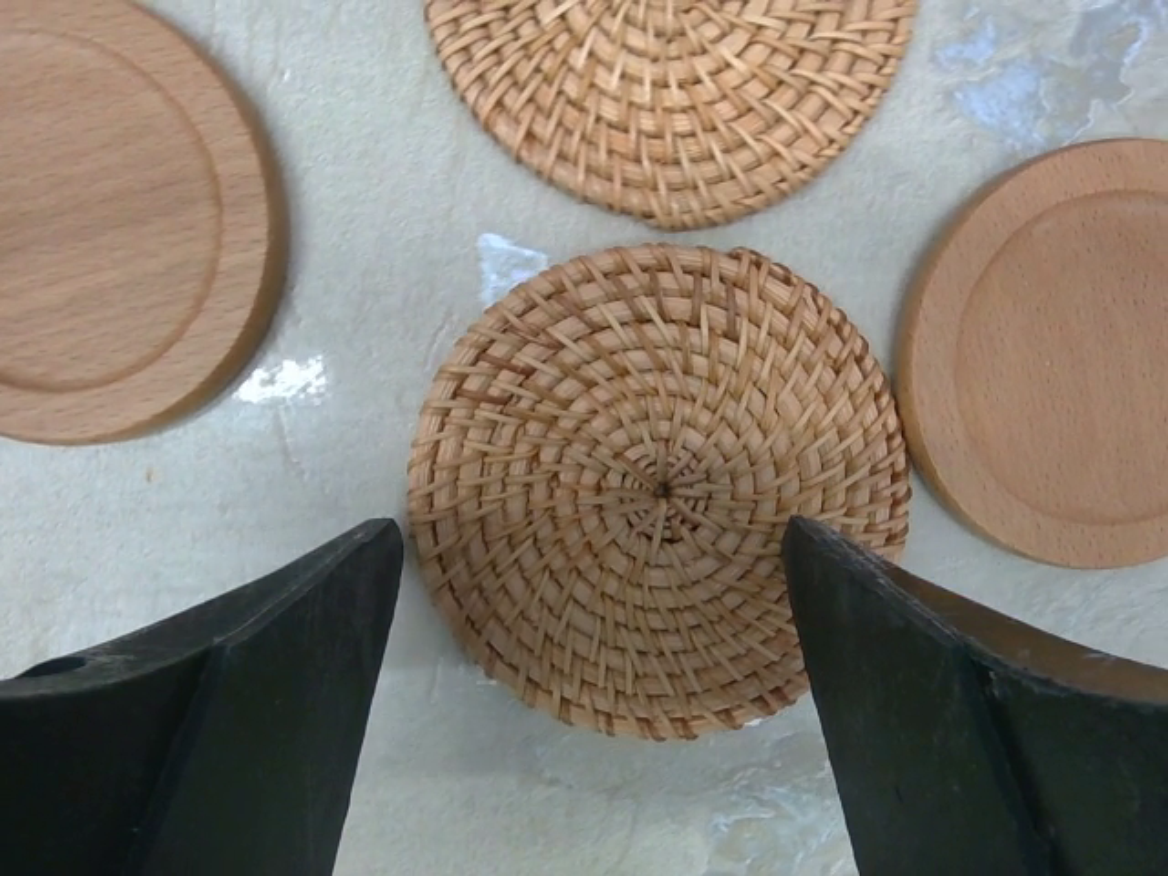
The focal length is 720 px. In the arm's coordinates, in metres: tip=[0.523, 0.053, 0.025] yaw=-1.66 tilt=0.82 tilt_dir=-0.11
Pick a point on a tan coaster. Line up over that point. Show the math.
Tan coaster: at (630, 427)
Where the gripper would land: (591, 532)
Offset right in the image ≈ 0.008 m
Offset up in the image ≈ 0.022 m
Image right, in the arm's axes = (cos(yaw), sin(yaw)) = (cos(-1.66), sin(-1.66)) = (-0.089, -0.996)
Image up, in the arm's axes = (-sin(yaw), cos(yaw)) = (0.996, -0.089)
Move = offset right × image right + offset up × image up = 0.008 × (-0.089, -0.996) + 0.022 × (0.996, -0.089) = (0.021, -0.010) m
Goal = tip + move = (0.523, 0.053) + (0.021, -0.010) = (0.544, 0.043) m
Distance to move = √(0.021² + (-0.010)²) = 0.023 m
Lined up already (within 0.02 m)? 0.023 ≥ 0.02, so no
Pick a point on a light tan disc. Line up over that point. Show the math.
Light tan disc: at (1032, 393)
Where the gripper would land: (591, 532)
Offset right in the image ≈ 0.096 m
Offset up in the image ≈ 0.030 m
Image right, in the arm's axes = (cos(yaw), sin(yaw)) = (cos(-1.66), sin(-1.66)) = (-0.089, -0.996)
Image up, in the arm's axes = (-sin(yaw), cos(yaw)) = (0.996, -0.089)
Move = offset right × image right + offset up × image up = 0.096 × (-0.089, -0.996) + 0.030 × (0.996, -0.089) = (0.021, -0.098) m
Goal = tip + move = (0.523, 0.053) + (0.021, -0.098) = (0.544, -0.045) m
Distance to move = √(0.021² + (-0.098)²) = 0.100 m
Lined up already (within 0.02 m)? 0.100 ≥ 0.02, so no
